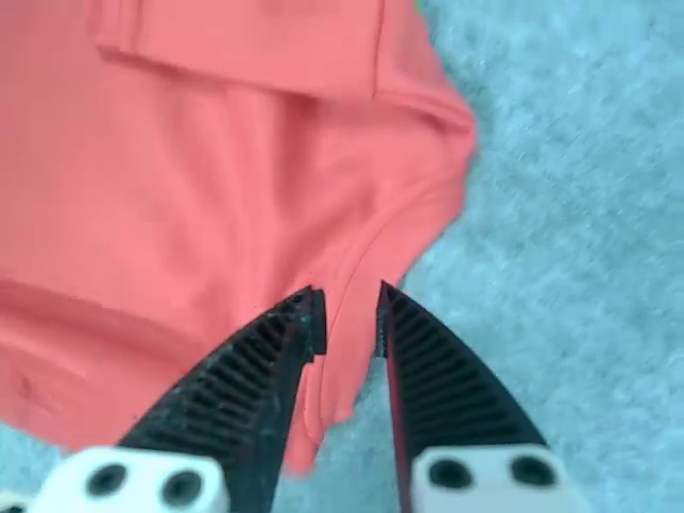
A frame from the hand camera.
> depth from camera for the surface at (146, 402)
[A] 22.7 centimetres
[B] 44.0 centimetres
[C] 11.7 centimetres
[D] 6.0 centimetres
[A]
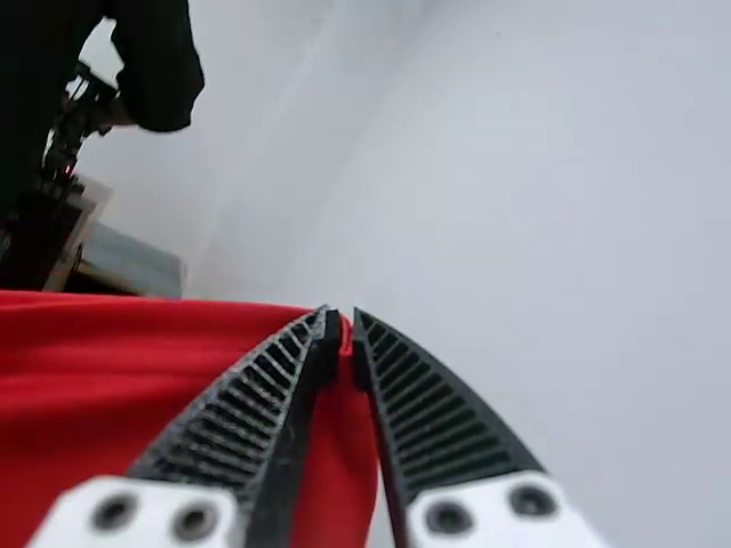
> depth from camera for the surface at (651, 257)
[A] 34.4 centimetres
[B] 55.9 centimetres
[B]
